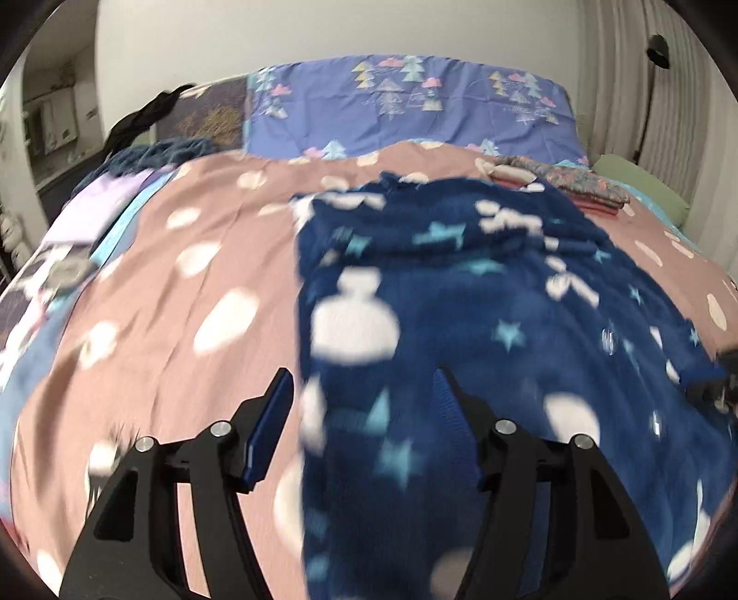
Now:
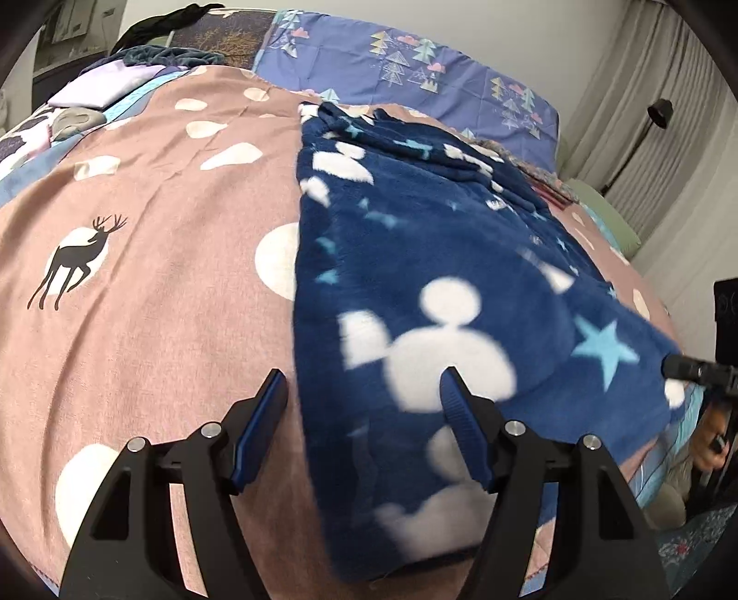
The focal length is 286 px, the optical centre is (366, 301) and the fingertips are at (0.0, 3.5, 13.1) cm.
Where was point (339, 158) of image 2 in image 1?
[346, 308]
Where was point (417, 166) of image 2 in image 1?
[451, 264]
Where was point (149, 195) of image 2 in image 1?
[151, 400]
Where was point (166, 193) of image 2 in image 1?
[166, 395]
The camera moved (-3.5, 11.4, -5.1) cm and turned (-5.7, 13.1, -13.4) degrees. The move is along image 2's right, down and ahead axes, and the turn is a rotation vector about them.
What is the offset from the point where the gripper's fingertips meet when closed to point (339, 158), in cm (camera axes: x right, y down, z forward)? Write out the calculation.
Same point in image 1: (346, 308)
Lens distortion: too large to triangulate
Depth by eye ≈ 24.6 cm
Right of the camera ≈ -2.5 cm
Down from the camera ≈ -13.5 cm
Offset = (right, down, depth) − fingertips = (-2.5, -13.5, 24.6) − (0.0, 3.5, 13.1) = (-2.5, -17.0, 11.5) cm
Between the fingers? no
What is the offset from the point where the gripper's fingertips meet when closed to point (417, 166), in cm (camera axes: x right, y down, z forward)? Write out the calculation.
Same point in image 1: (451, 264)
Lens distortion: too large to triangulate
Depth by eye ≈ 30.1 cm
Right of the camera ≈ 6.0 cm
Down from the camera ≈ -15.6 cm
Offset = (right, down, depth) − fingertips = (6.0, -15.6, 30.1) − (0.0, 3.5, 13.1) = (6.0, -19.1, 17.0) cm
Between the fingers? no
